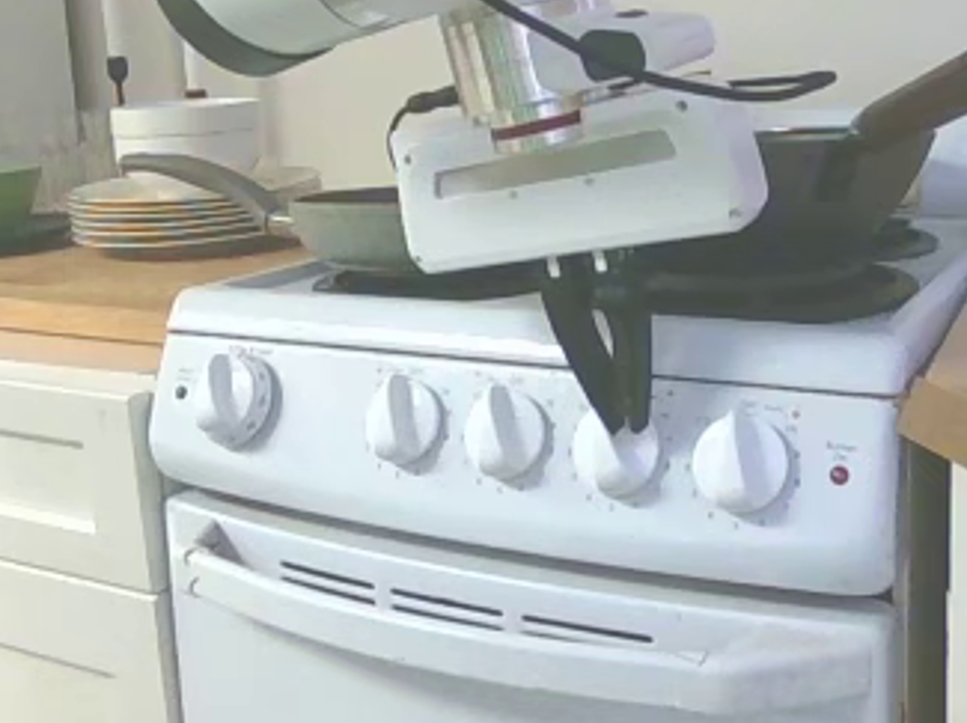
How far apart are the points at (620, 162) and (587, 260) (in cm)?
5.9
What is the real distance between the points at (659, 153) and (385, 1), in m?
0.15
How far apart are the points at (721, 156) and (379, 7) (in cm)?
16.6
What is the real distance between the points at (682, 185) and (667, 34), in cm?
7.1
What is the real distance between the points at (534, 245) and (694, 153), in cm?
10.4
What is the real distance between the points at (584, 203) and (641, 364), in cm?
9.4
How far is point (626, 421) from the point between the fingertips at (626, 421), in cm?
1.3
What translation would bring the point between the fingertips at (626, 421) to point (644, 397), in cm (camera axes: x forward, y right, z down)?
-0.4, 0.9, -1.3
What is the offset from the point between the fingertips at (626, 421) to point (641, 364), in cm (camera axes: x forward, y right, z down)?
-0.8, 0.7, -3.1
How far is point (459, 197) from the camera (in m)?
0.62
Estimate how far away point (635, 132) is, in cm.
56.2
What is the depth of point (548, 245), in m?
0.60
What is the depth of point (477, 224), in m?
0.62
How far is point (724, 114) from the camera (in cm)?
54.4
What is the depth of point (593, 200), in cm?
57.9
